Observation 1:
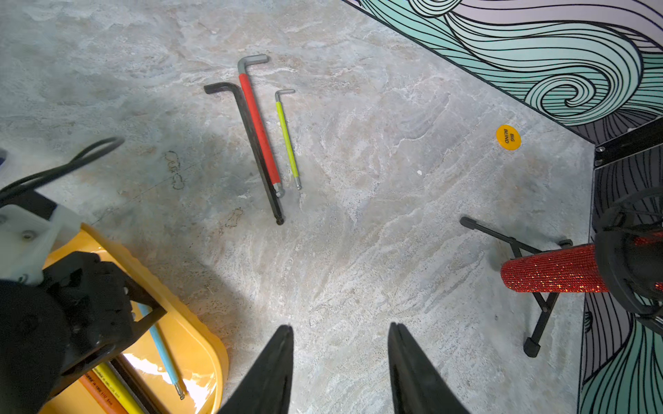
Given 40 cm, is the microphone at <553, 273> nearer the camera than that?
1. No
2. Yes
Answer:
2
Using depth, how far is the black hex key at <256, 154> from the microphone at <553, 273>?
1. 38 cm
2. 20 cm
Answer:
1
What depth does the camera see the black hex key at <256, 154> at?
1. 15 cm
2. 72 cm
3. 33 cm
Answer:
3
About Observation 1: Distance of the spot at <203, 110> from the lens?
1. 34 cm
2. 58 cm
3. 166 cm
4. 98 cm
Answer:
1
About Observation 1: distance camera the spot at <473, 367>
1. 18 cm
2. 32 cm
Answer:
2
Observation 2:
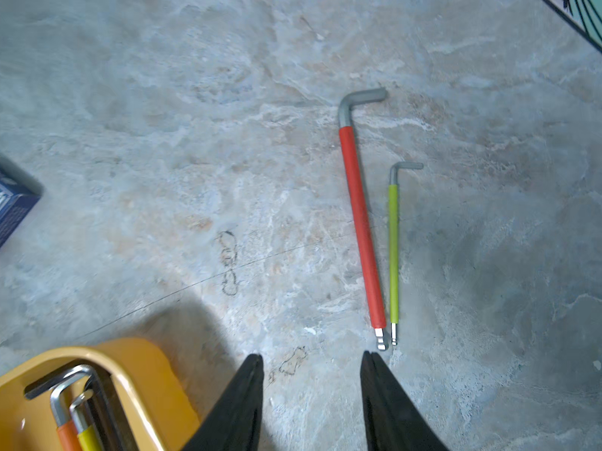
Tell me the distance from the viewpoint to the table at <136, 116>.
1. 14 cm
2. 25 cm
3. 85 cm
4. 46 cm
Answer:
2
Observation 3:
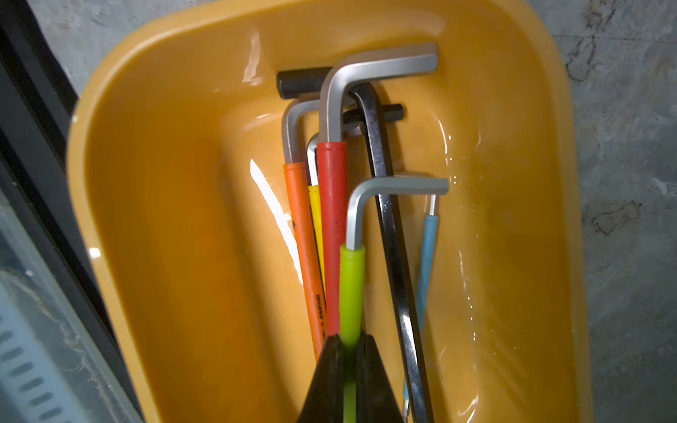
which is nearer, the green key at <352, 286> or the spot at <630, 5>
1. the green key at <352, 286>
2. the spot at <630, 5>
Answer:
1
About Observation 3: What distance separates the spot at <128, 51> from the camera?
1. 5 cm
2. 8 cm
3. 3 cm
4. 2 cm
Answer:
2
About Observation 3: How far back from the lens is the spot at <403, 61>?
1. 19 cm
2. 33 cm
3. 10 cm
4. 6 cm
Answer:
3
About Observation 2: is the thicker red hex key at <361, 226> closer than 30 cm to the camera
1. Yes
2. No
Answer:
1
